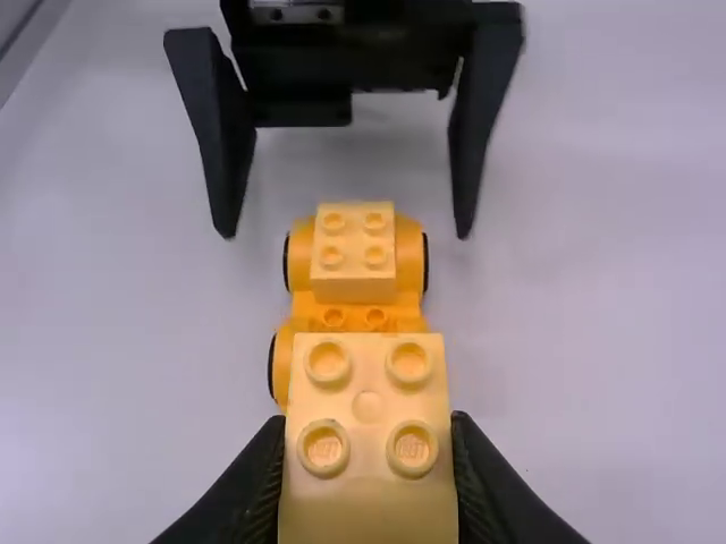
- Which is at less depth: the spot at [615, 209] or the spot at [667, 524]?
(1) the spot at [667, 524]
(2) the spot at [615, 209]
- 1
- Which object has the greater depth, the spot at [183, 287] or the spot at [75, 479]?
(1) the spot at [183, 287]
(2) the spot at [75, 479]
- 1
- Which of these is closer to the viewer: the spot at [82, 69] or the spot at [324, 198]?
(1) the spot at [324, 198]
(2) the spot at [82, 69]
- 1
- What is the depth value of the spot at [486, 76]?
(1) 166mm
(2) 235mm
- 1
